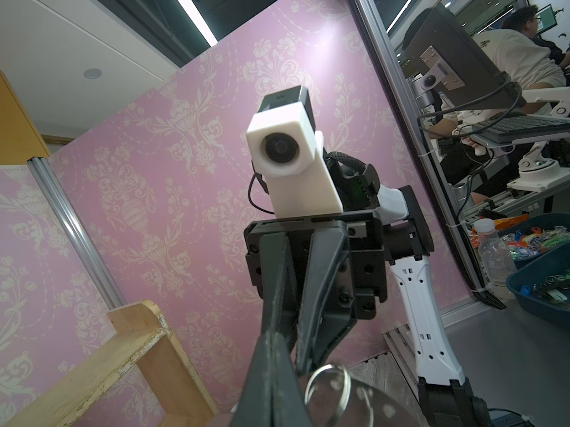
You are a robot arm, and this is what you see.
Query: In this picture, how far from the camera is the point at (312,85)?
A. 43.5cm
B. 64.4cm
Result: B
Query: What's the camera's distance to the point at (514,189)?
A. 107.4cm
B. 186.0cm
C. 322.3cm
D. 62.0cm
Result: A
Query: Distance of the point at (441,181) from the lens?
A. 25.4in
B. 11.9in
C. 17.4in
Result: A
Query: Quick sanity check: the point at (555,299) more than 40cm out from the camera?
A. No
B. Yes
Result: B
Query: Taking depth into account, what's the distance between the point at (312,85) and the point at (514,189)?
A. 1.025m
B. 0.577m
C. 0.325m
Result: A
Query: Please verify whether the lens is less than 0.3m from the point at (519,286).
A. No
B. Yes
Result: A
